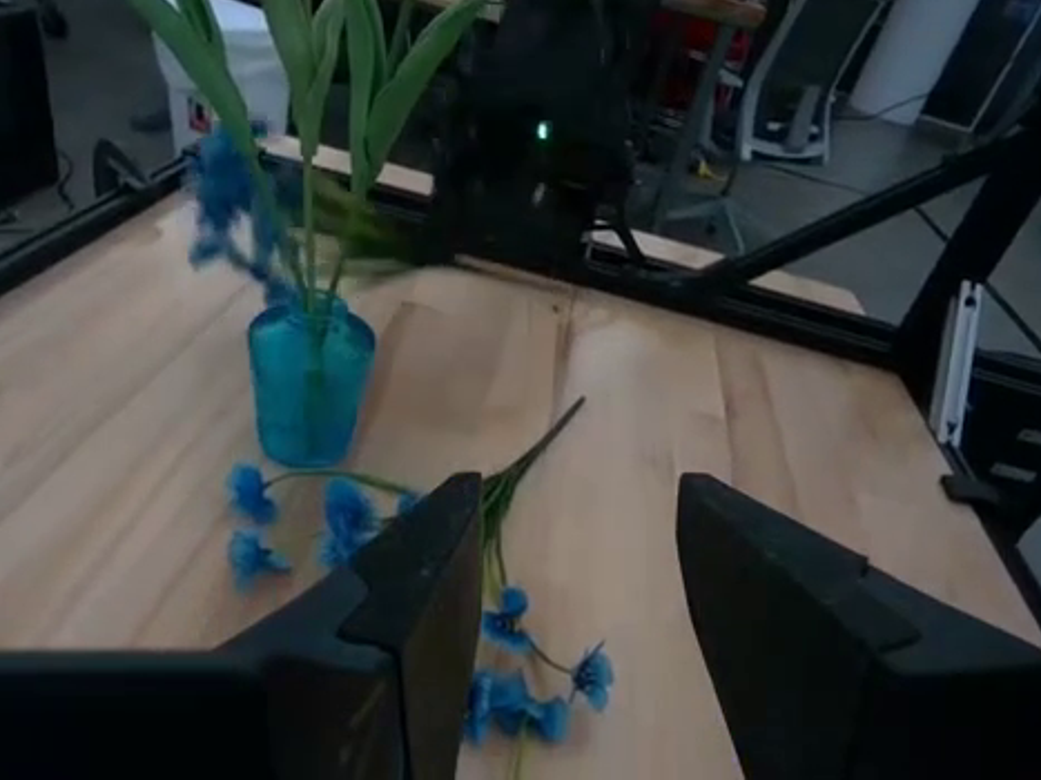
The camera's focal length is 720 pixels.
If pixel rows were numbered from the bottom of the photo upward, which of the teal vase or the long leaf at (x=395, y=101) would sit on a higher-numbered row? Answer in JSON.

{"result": "the long leaf"}

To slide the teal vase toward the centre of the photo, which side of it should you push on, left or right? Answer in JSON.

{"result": "left"}

